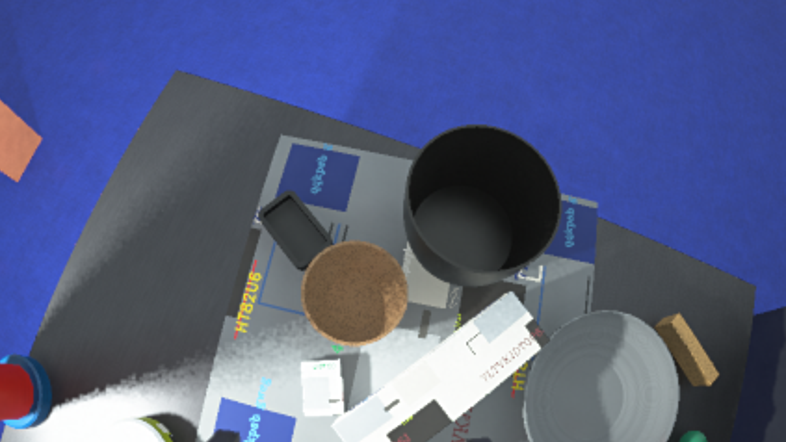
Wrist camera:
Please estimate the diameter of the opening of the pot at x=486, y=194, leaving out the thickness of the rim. About 5.4in
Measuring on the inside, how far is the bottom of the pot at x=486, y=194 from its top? About 4.3in
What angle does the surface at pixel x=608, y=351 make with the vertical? About 65°
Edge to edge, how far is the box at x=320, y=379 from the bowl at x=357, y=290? About 0.8in
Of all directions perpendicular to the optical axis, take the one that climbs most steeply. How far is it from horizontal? About 19°
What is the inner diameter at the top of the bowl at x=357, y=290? About 3.7in
